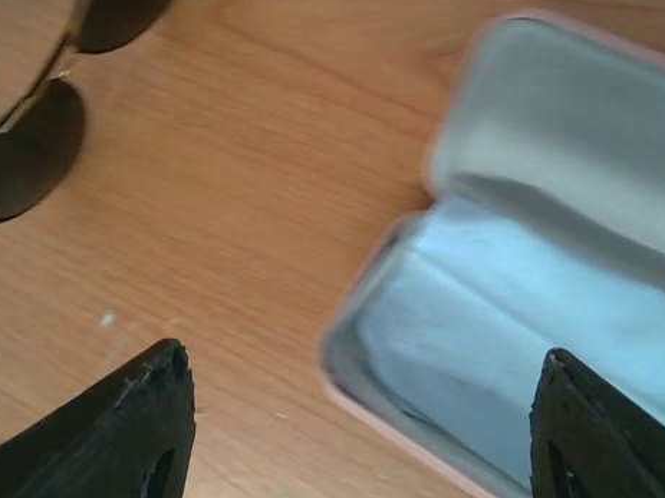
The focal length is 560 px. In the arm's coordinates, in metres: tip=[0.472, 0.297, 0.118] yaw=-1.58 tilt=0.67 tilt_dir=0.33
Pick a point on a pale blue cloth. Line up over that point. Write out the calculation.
Pale blue cloth: at (458, 332)
Where the gripper would land: (436, 314)
Error right in the image ≈ 0.007 m
Error up in the image ≈ -0.006 m
Image right, in the arm's axes = (cos(yaw), sin(yaw)) = (cos(-1.58), sin(-1.58)) = (-0.009, -1.000)
Image up, in the arm's axes = (-sin(yaw), cos(yaw)) = (1.000, -0.009)
Move = error right × image right + error up × image up = 0.007 × (-0.009, -1.000) + (-0.006) × (1.000, -0.009) = (-0.006, -0.007) m
Target = tip + move = (0.472, 0.297) + (-0.006, -0.007) = (0.466, 0.290) m
Length of the move = √((-0.006)² + (-0.007)²) = 0.009 m
Lined up before moving (within 0.02 m)? 0.009 < 0.02, so yes
